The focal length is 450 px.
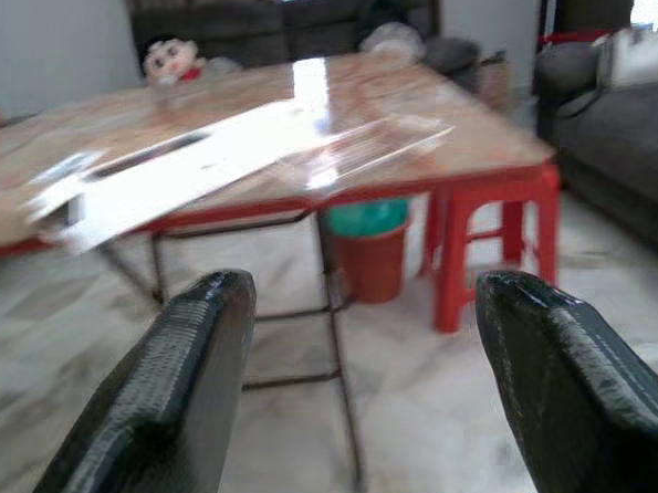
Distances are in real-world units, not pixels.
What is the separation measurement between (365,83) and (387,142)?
348mm

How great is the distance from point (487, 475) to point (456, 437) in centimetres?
10.0

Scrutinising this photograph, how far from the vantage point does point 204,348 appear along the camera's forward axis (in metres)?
0.065

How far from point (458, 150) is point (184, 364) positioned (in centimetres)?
41.2

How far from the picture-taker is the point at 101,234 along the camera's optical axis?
36.1 cm

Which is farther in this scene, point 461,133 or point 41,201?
point 461,133

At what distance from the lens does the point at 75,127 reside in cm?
83.5

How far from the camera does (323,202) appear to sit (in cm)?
37.9

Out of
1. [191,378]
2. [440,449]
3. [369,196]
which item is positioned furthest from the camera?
[440,449]

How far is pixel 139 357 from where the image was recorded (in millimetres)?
64

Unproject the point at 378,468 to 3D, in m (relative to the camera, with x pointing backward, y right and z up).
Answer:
(-0.923, 0.103, -0.460)

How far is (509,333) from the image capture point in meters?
0.084

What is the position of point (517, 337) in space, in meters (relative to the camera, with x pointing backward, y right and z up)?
(-0.080, 0.034, -0.016)

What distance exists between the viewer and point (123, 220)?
375mm

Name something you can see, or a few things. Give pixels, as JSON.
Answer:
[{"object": "green liner", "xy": [367, 218]}]

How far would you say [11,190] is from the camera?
55.1 cm

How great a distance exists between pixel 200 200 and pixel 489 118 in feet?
1.094

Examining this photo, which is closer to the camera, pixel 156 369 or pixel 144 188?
pixel 156 369
